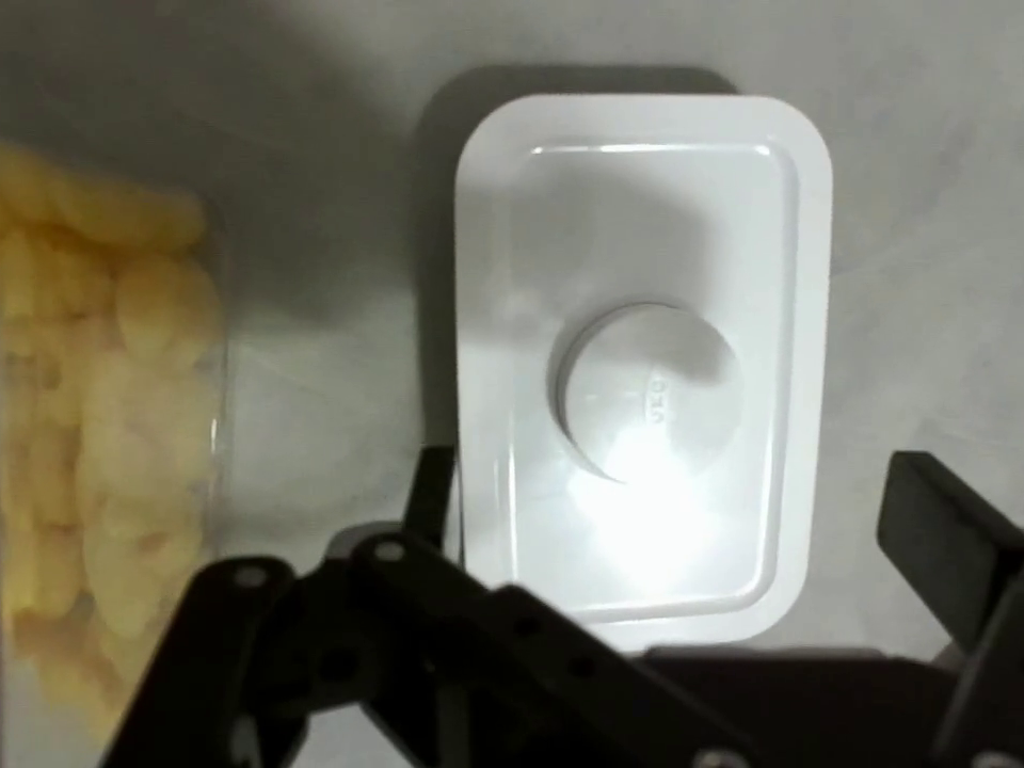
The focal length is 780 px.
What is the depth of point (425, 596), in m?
0.10
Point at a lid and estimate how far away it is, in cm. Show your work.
Position in the image: (641, 201)
Opposite edges: (459, 372), (821, 372)
Size in pixels = 821 - 459 = 362 px
True size ≈ 11.5 cm
Depth = focal length · true size / size in pixels = 780 · 11.5 / 362 = 24.8 cm
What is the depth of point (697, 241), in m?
0.24
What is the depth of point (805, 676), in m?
0.09
